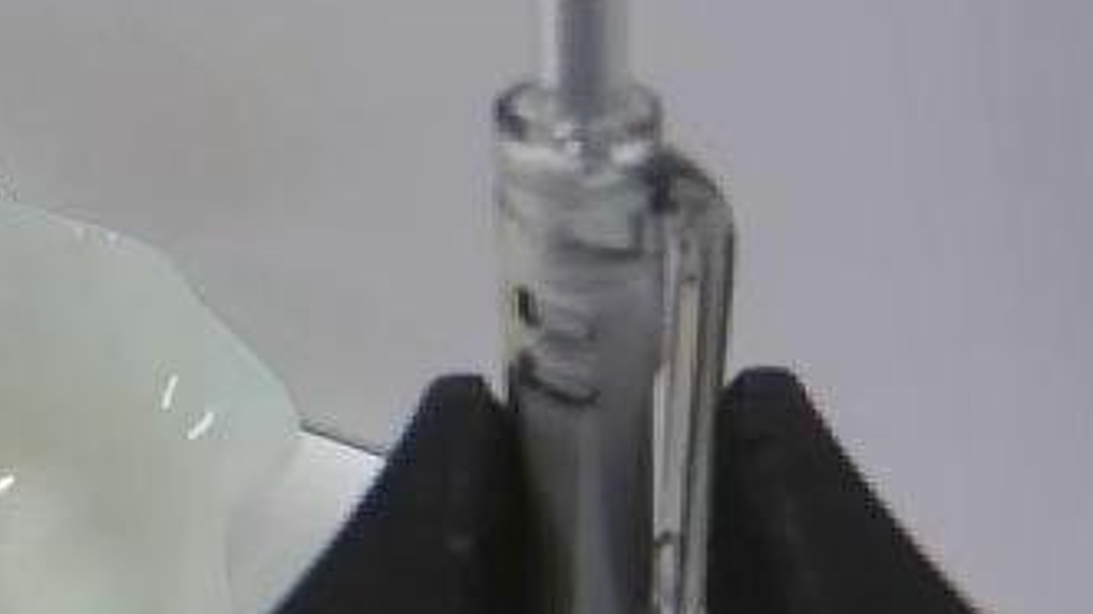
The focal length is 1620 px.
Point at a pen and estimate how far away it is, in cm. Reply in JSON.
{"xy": [609, 226], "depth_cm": 10.0}
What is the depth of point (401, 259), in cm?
35.7
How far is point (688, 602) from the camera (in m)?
0.116
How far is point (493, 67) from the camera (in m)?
0.311
